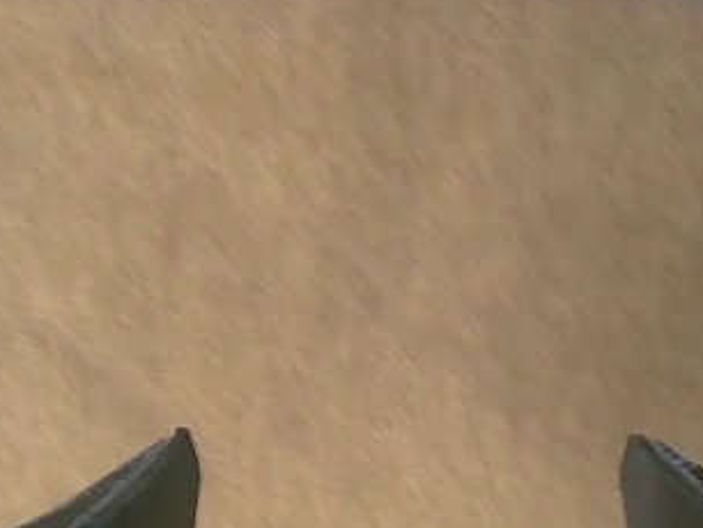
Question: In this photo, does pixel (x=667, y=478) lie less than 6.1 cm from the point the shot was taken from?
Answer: No

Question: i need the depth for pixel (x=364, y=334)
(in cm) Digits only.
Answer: 23.3

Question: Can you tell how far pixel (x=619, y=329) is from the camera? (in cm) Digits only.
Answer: 20.4

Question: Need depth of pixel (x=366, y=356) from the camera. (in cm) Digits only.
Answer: 23.4

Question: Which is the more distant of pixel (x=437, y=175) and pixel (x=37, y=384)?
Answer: pixel (x=37, y=384)

